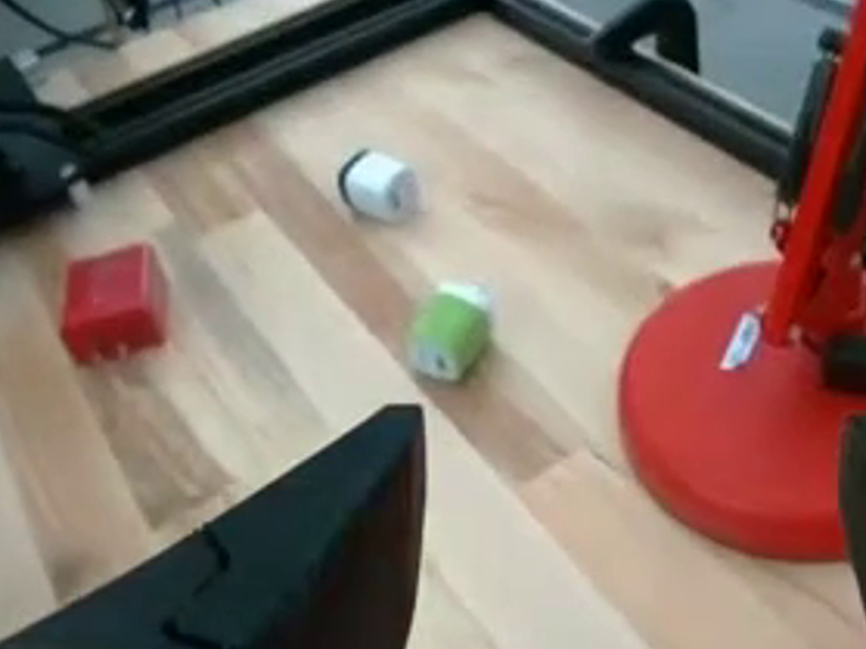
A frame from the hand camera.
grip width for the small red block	5.1 cm
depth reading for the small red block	51.9 cm
